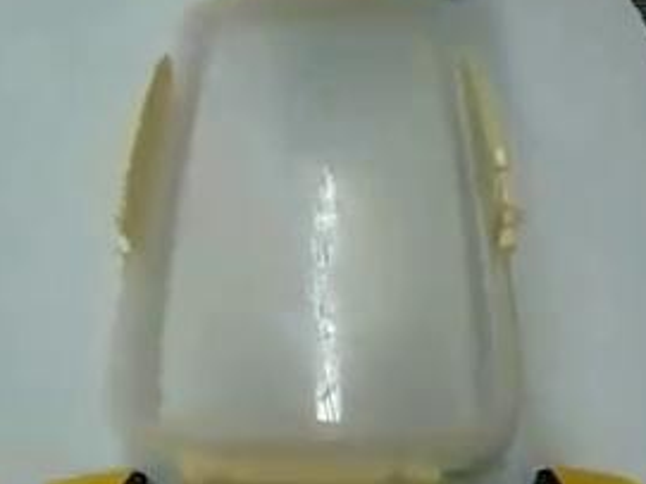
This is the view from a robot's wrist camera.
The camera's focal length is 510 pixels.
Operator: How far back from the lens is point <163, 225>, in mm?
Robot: About 157 mm.
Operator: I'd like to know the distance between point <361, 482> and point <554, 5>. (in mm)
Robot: About 211 mm.
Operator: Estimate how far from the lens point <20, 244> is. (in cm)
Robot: About 16 cm.
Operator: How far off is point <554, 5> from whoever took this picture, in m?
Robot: About 0.20 m.
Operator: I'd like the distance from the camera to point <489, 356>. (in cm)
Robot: About 13 cm.
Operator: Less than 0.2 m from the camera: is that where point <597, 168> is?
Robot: Yes.
